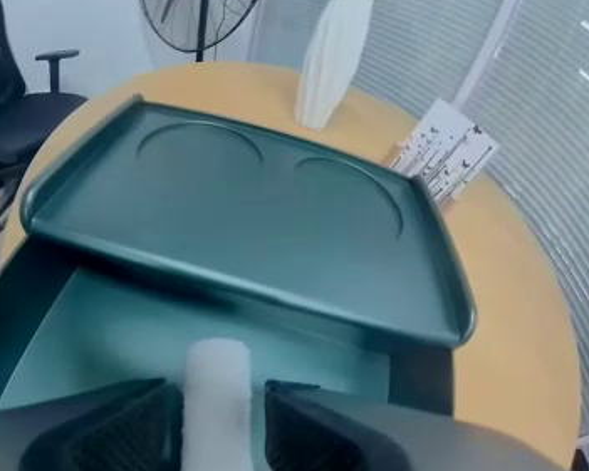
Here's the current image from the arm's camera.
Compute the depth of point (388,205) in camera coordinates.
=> 7.8 inches.
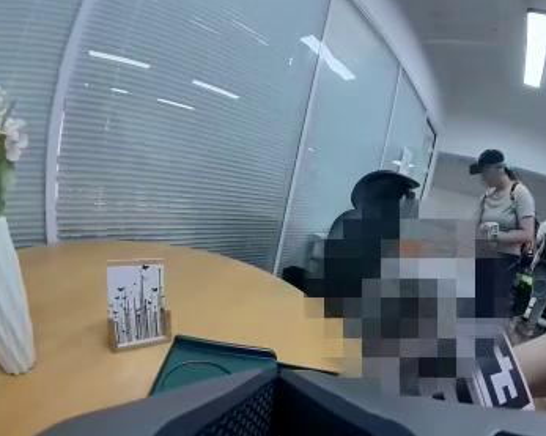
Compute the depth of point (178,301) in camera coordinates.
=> 20.3 inches.
